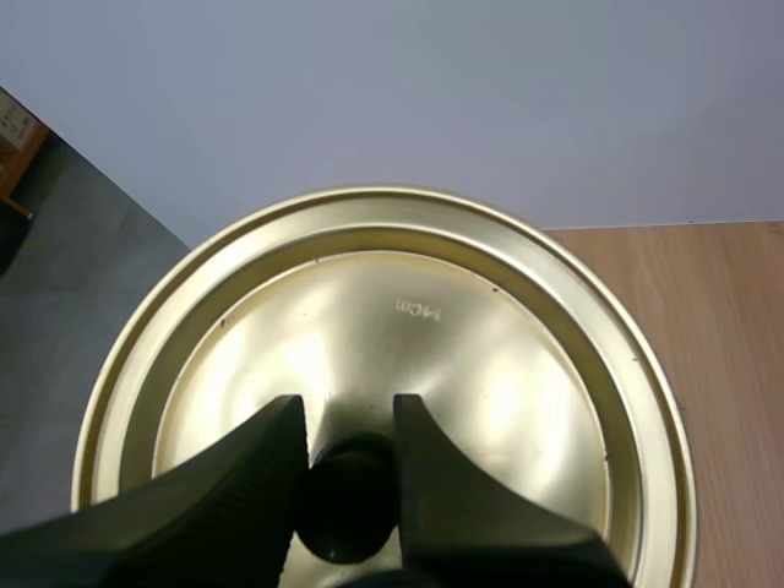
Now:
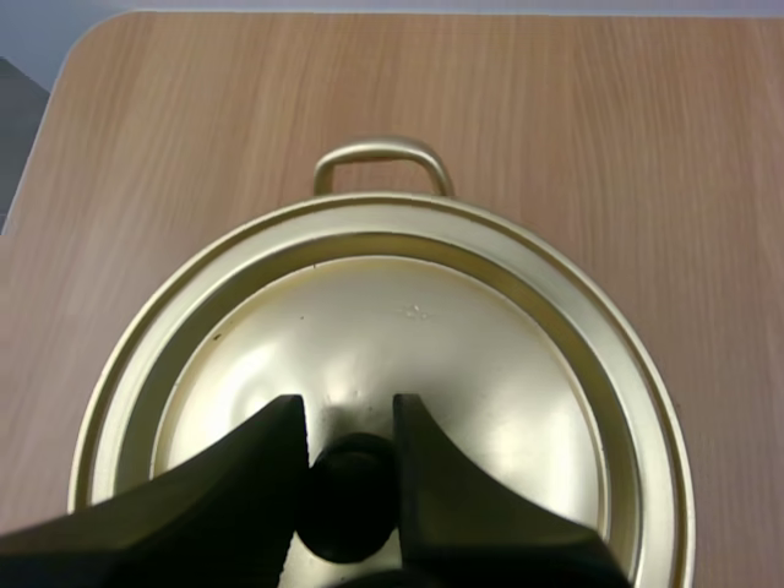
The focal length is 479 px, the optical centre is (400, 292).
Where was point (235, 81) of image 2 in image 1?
hidden
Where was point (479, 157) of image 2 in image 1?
hidden
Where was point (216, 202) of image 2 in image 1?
hidden
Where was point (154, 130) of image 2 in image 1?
hidden
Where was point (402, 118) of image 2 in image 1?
hidden
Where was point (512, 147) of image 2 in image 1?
hidden
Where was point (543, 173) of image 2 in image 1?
hidden
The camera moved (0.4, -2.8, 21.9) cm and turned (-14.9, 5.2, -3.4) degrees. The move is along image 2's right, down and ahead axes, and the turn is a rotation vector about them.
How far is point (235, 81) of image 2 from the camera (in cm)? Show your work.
In image 1: hidden, so can't triangulate
Depth: about 29.5 cm
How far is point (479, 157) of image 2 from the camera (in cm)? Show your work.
In image 1: hidden, so can't triangulate
Depth: about 26.1 cm
